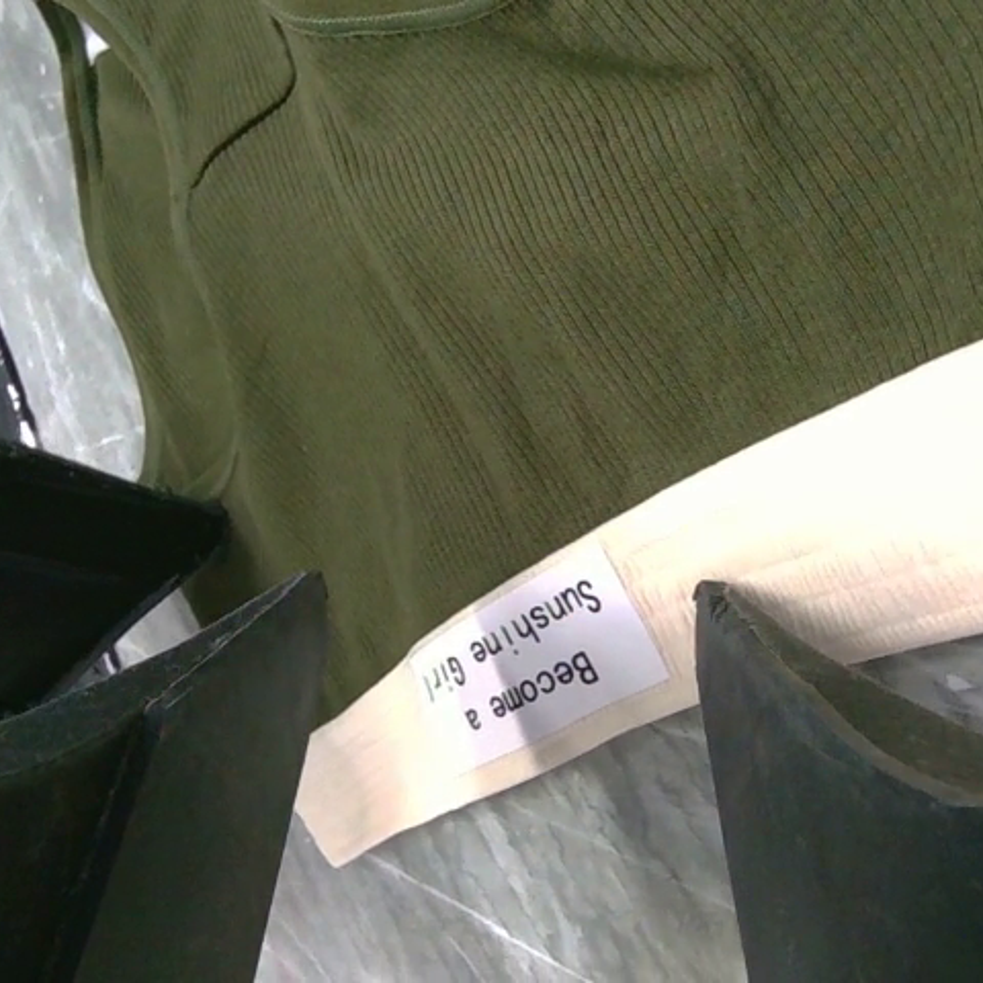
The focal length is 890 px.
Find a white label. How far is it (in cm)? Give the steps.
Pixel: (545, 656)
Edge pixels: (499, 598), (564, 728)
Apparent span = sqrt((564 - 499)**2 + (728 - 598)**2) = 145 px
True span ~ 2.9 cm
Depth = focal length * true span / apparent span = 890 * 2.9 / 145 = 17.8 cm
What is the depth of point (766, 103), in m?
0.124
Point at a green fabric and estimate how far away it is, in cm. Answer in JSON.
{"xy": [521, 244], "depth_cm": 15.4}
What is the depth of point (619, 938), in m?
0.193
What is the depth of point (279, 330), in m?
0.213
